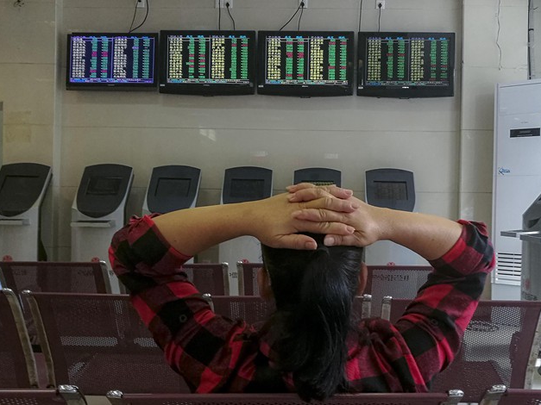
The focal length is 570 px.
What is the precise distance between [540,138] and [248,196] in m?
2.42

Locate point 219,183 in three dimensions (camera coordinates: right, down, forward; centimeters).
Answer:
(-47, -17, 528)

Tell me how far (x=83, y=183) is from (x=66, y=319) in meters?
3.60

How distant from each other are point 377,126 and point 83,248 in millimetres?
2835

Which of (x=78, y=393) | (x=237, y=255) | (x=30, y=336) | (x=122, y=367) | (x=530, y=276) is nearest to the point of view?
(x=78, y=393)

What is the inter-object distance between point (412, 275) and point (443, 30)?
3.59 metres

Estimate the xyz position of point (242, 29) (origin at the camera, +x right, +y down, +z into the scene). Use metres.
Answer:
(-0.26, -1.61, 5.28)

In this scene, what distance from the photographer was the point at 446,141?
524 centimetres

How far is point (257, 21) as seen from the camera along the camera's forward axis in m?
5.29

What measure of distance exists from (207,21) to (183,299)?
15.6 ft

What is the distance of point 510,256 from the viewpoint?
477 cm

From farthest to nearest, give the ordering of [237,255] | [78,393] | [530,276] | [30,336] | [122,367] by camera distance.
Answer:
[237,255] → [530,276] → [30,336] → [122,367] → [78,393]

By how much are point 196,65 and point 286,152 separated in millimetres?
1131

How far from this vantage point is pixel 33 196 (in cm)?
487

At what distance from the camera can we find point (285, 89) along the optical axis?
5.03 metres

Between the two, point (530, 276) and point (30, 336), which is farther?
point (530, 276)

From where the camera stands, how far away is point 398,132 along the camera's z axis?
5.25 metres

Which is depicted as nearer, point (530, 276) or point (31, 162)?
point (530, 276)

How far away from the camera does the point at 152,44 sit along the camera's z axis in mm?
5060

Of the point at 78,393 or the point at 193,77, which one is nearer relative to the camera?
the point at 78,393

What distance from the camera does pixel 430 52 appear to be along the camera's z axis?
16.2 ft

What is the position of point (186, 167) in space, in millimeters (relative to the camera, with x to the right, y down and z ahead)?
(-738, -308, 5013)

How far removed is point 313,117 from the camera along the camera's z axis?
529cm
